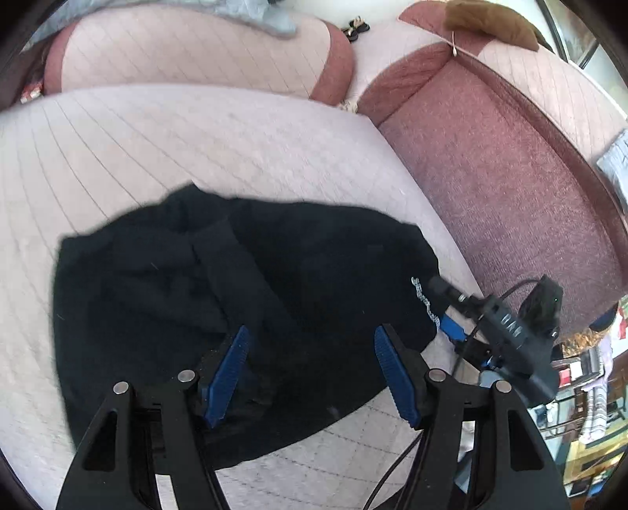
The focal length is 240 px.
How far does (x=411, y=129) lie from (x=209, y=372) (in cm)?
67.3

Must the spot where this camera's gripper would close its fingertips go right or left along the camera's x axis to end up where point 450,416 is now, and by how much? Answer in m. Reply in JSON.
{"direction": "right", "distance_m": 0.040}

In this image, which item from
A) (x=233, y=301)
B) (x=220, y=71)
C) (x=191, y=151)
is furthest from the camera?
(x=220, y=71)

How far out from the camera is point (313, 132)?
1.240 feet

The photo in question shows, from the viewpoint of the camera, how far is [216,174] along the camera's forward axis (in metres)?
0.238

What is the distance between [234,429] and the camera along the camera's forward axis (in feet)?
0.370

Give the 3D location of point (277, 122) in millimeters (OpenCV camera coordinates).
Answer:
(-58, -231, 349)

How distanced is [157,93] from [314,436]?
53.5 centimetres

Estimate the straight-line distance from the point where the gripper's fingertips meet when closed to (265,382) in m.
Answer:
0.049

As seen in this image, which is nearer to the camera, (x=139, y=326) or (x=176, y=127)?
(x=139, y=326)

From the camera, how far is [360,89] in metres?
0.499

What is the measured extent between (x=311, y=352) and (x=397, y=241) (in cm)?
15.7

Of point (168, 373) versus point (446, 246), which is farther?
point (446, 246)

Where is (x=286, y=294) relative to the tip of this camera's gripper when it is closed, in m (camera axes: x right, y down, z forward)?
(-0.020, -0.010, 0.053)

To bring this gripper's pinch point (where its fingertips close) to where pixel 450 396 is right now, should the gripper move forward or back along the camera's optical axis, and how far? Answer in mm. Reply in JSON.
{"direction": "back", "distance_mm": 73}

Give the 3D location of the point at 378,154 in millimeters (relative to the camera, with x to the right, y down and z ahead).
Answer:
(138, -223, 451)

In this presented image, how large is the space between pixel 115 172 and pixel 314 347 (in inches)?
10.56

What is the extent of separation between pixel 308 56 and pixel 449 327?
1.911ft

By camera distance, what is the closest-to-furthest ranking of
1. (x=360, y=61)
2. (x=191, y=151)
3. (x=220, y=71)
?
(x=191, y=151) < (x=220, y=71) < (x=360, y=61)

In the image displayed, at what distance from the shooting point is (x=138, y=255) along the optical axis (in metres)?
0.117

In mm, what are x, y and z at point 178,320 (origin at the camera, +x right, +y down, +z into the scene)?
(-80, 35, 125)

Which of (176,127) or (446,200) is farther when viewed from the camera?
(446,200)

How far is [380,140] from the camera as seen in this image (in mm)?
511

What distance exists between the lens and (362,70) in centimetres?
47.6

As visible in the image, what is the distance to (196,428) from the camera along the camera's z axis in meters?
0.051

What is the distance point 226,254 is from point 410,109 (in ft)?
2.118

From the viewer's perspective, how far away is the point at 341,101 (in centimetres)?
52.1
